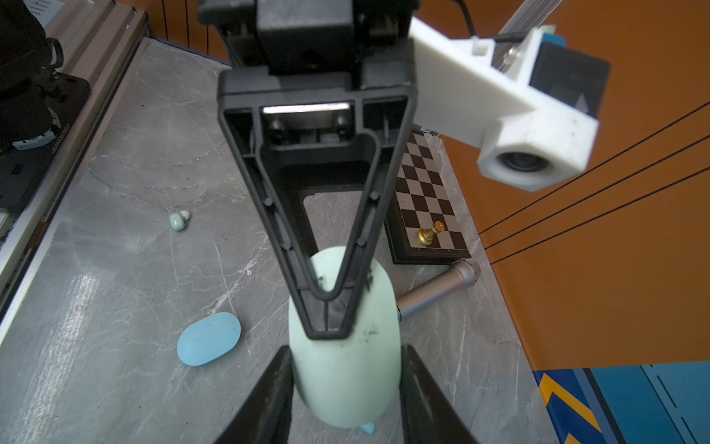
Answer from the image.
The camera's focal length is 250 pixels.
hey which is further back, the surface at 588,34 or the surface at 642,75 The surface at 588,34
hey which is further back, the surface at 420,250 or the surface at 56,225 The surface at 420,250
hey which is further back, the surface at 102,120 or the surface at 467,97 The surface at 102,120
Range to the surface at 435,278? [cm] 42.6 centimetres
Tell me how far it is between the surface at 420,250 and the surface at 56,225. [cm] 47.0 centimetres
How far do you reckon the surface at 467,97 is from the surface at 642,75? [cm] 53.2 centimetres
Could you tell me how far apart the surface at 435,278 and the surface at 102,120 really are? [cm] 54.5 centimetres
